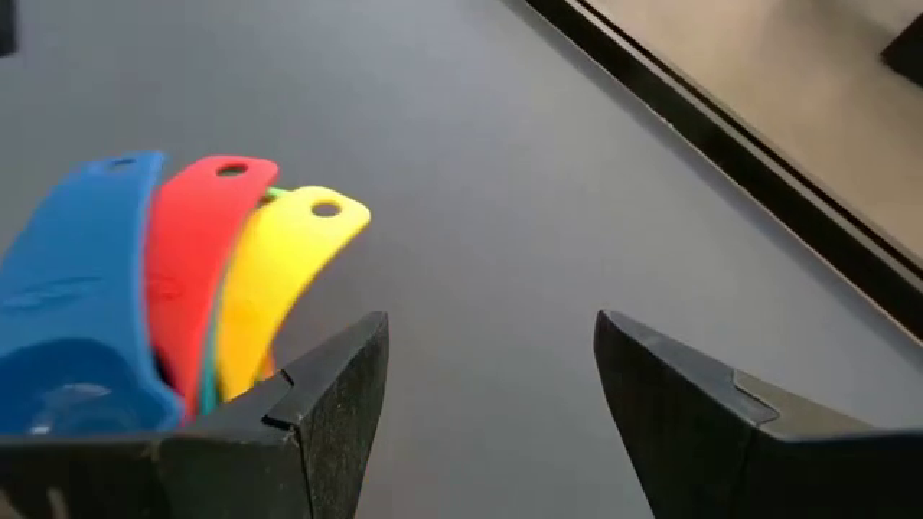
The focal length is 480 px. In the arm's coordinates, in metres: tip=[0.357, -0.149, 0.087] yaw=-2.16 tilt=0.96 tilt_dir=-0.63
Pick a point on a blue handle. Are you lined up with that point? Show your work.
Blue handle: at (81, 387)
Spot straight below the gripper: (476, 430)
Offset right in the image: about -0.092 m
Offset up in the image: about -0.011 m, after correcting for the viewing angle (in raw pixels, the point is above the landing spot)
Image right, in the arm's axes = (cos(yaw), sin(yaw)) = (cos(-2.16), sin(-2.16)) = (-0.556, -0.831)
Image up, in the arm's axes = (-sin(yaw), cos(yaw)) = (0.831, -0.556)
Move = offset right * image right + offset up * image up = -0.092 * (-0.556, -0.831) + (-0.011) * (0.831, -0.556) = (0.042, 0.083) m
New position = tip + move = (0.357, -0.149) + (0.042, 0.083) = (0.399, -0.066) m
Length of the move = sqrt(0.042^2 + 0.083^2) = 0.093 m
Lined up (within 0.02 m)? 0.093 >= 0.02, so no
